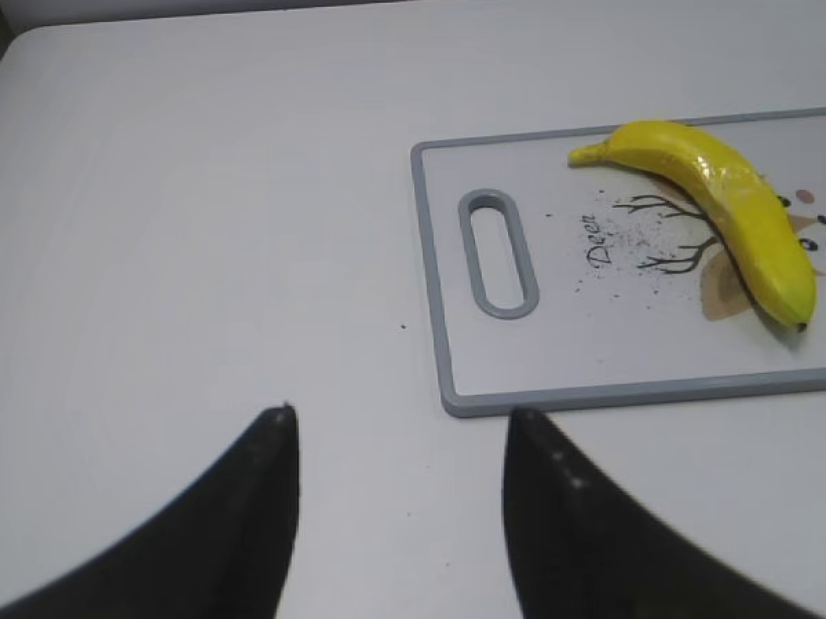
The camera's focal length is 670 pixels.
Operator: Depth of the cutting board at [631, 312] from the viewer? Give it in m. Number only.
Robot: 0.404
Operator: Depth of the banana from the viewer? Give it in m. Number only.
Robot: 0.418
Operator: What lateral offset do the fingertips have to make up to be aligned with the cutting board? Give it in m.
Robot: 0.140 to the right
Operator: Measure the sideways offset of the banana from the jaws. Give it in m.
Robot: 0.212 to the right
